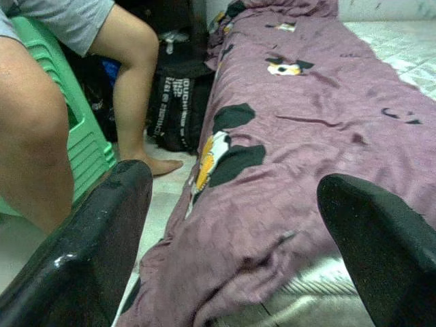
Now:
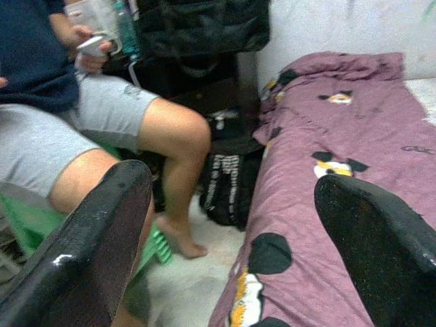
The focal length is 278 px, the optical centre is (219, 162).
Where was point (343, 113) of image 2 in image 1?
[289, 35]
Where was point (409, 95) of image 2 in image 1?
[342, 26]
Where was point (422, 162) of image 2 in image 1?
[356, 62]
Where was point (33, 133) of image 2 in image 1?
out of view
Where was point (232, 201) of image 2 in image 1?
[183, 124]
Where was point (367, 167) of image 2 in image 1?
[313, 64]
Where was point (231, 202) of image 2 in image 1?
[182, 125]
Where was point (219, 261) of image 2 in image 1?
[172, 179]
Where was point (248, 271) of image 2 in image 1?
[213, 133]
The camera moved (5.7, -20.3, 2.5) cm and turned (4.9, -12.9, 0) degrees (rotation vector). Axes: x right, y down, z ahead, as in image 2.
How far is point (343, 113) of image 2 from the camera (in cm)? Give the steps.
In image 1: (289, 35)
Lens distortion: small
Without the rotation = (289, 35) rotated by (-4.9, 12.9, 0) degrees = (357, 53)
Parallax in y = 53 - 113 = -60 px
Pixels from centre = 53 - 162 = -109 px
Depth = (focal length × move down - pixels from centre × move ahead) / parallax = (278 × (-20.3) - (-109) × 2.5) / (-60) = (-5643.4 - (-272.5)) / (-60) = -5370.9 / (-60) = 89.5 cm
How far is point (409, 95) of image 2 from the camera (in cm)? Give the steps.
In image 1: (342, 26)
Lens distortion: small
Without the rotation = (342, 26) rotated by (-4.9, 12.9, 0) degrees = (419, 38)
Parallax in y = 38 - 95 = -57 px
Pixels from centre = 38 - 162 = -124 px
Depth = (focal length × move down - pixels from centre × move ahead) / parallax = (278 × (-20.3) - (-124) × 2.5) / (-57) = (-5643.4 - (-310)) / (-57) = -5333.4 / (-57) = 93.6 cm
